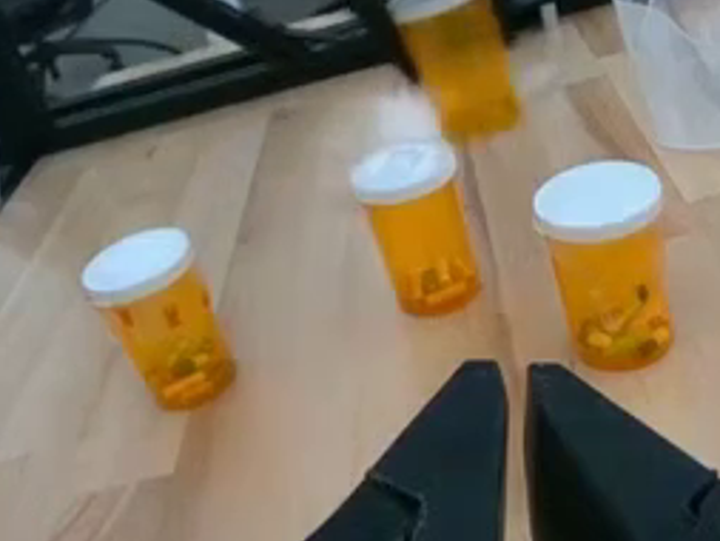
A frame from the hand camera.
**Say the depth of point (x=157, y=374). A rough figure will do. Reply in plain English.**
It's about 40 cm away.

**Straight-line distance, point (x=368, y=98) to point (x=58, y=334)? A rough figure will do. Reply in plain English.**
approx 27 cm

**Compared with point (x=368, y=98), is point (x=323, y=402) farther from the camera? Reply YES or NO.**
NO.

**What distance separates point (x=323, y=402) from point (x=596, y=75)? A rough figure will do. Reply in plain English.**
Around 31 cm.

